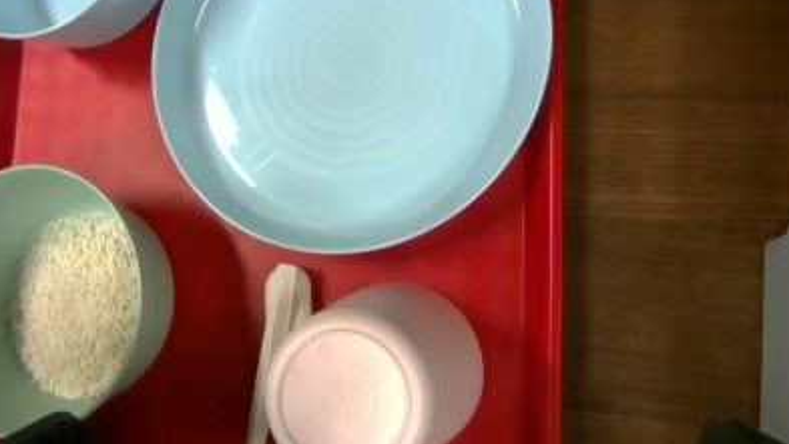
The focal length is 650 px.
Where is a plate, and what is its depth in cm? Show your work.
Position in the image: (354, 29)
Edge pixels: (155, 52), (551, 52)
Span in the image = 551 - 155 = 396 px
Physical span: about 18.4 cm
Depth = focal length * physical span / span in the image = 650 * 18.4 / 396 = 30.2 cm
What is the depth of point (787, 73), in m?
0.270
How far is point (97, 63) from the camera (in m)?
0.343
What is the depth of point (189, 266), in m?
0.318
